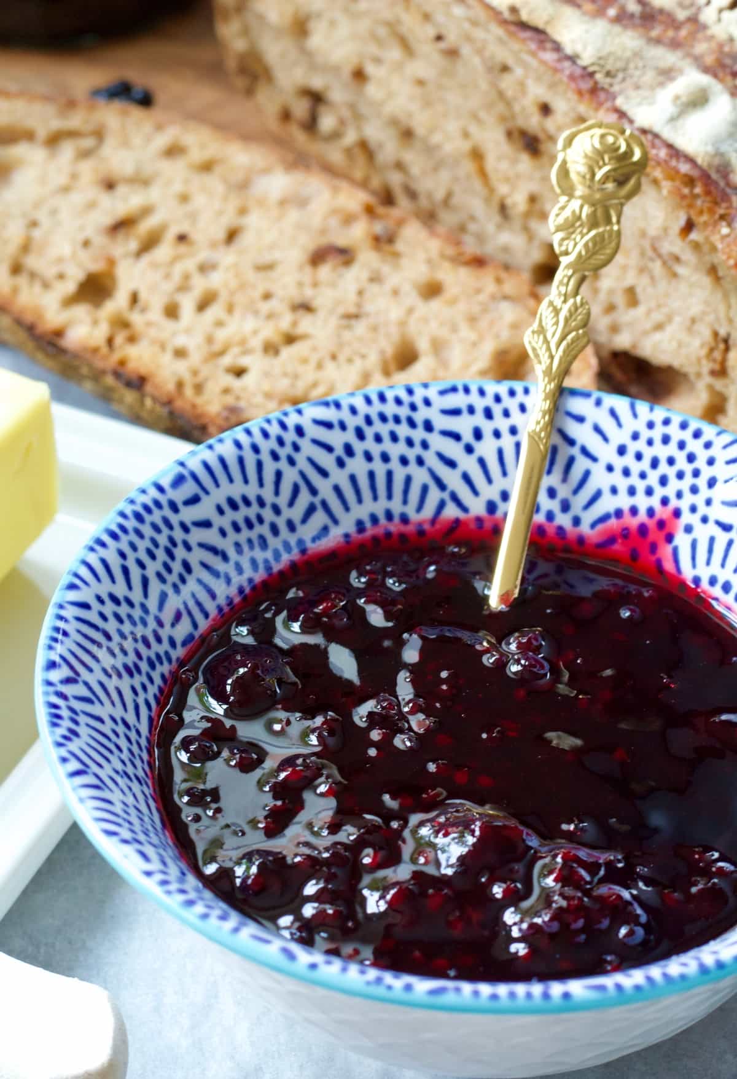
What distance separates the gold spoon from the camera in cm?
31.8 cm
